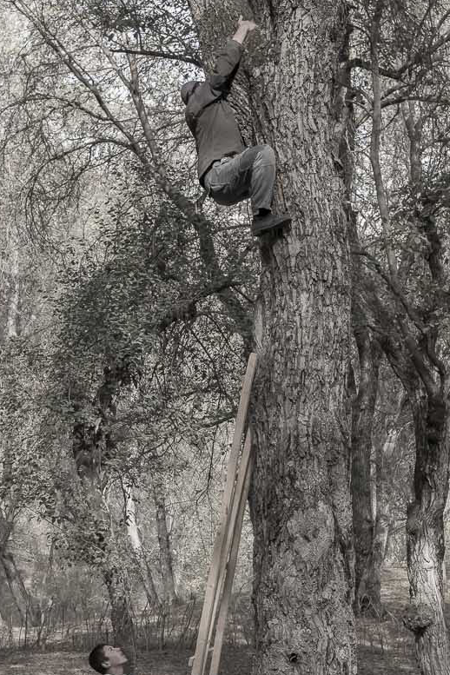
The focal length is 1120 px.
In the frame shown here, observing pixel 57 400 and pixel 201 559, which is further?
pixel 201 559

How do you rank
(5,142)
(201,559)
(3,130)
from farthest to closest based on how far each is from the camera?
(201,559), (3,130), (5,142)

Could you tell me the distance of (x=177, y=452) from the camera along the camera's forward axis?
1281 cm

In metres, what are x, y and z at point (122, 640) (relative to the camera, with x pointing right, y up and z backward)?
(-0.96, -2.81, -10.12)

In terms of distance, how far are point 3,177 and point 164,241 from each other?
5.09 m

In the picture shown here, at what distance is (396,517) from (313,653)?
99.7 ft

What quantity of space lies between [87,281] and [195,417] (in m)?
1.94

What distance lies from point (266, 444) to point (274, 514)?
393mm

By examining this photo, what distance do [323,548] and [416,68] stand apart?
352 inches

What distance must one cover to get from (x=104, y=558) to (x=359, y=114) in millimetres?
8154

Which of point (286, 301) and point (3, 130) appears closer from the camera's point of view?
point (286, 301)

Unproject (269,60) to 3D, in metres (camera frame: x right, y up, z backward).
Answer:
(0.24, 1.50, -6.33)

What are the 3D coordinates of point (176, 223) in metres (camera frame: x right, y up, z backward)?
(-0.46, 1.08, -10.89)

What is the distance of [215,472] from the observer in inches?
1016

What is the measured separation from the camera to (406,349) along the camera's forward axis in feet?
40.8

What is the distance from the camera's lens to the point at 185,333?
11.2 meters

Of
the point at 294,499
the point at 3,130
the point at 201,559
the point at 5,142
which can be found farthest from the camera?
the point at 201,559

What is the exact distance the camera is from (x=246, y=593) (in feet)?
84.4

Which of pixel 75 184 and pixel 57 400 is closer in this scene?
pixel 57 400

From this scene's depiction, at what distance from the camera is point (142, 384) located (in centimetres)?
1120

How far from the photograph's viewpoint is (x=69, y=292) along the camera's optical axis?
11.3 metres

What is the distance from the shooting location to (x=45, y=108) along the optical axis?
1347cm

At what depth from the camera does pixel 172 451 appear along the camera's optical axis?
473 inches
